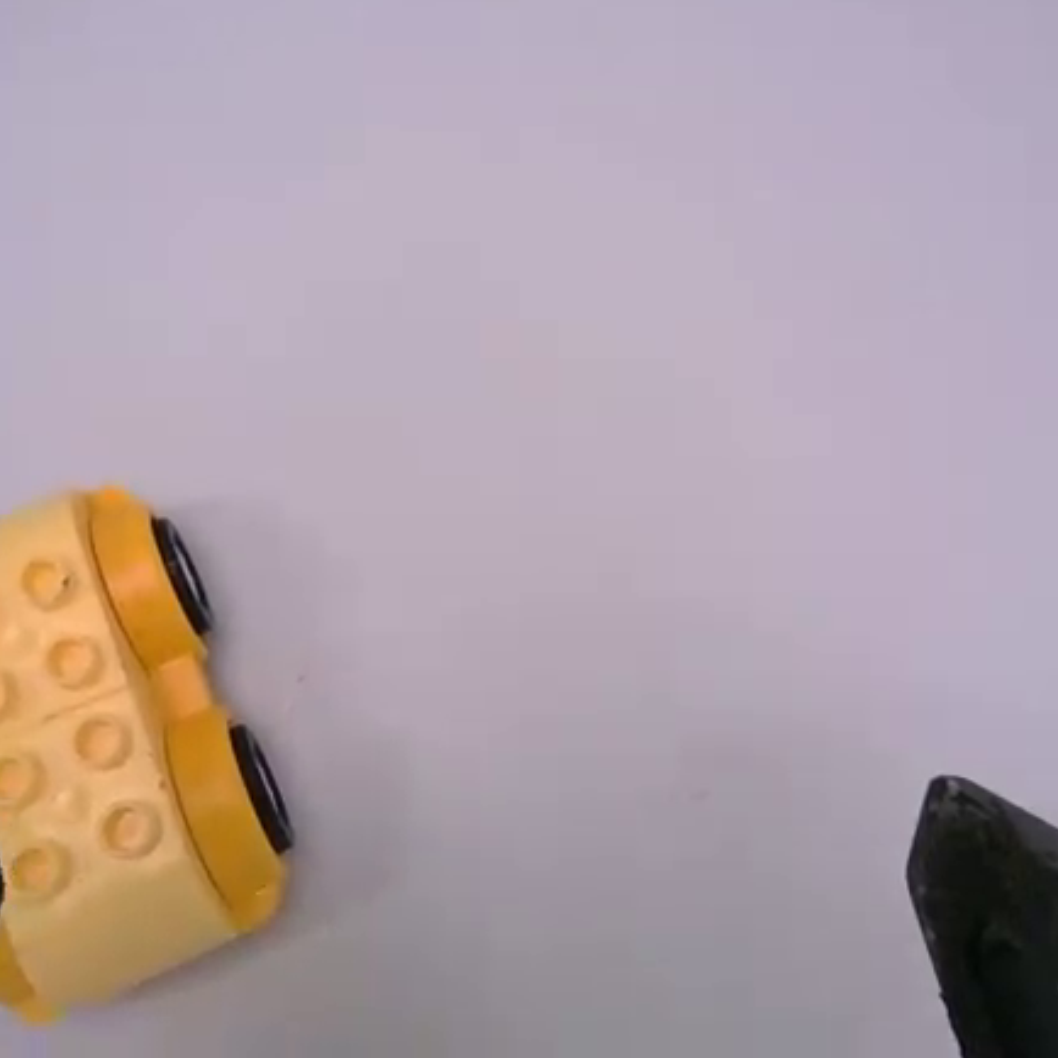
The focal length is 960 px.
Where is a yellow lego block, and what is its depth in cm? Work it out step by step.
Position in the image: (42, 652)
Endpoints: (7, 517), (158, 971)
Size in pixels = √((158 - 7)² + (971 - 517)²) = 478 px
True size ≈ 8.7 cm
Depth = focal length · true size / size in pixels = 960 · 8.7 / 478 = 17.5 cm
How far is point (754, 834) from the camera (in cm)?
20.5
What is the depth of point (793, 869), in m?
0.202
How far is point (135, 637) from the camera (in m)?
0.185
